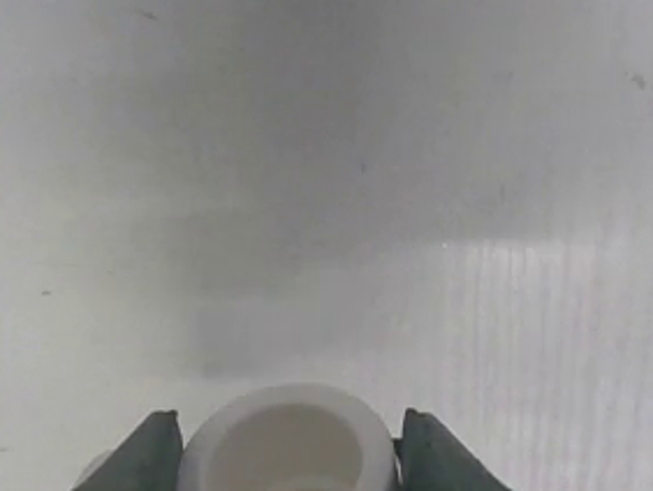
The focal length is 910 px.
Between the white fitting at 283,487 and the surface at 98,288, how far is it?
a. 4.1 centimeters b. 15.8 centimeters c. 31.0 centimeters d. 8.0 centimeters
d. 8.0 centimeters
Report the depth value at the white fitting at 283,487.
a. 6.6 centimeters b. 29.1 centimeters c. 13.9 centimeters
c. 13.9 centimeters
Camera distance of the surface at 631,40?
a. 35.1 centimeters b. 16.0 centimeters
b. 16.0 centimeters
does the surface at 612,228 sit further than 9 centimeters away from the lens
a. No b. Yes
b. Yes
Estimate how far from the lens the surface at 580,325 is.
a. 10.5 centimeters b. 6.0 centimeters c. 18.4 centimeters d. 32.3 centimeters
c. 18.4 centimeters
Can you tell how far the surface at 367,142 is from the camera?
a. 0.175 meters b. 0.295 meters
a. 0.175 meters
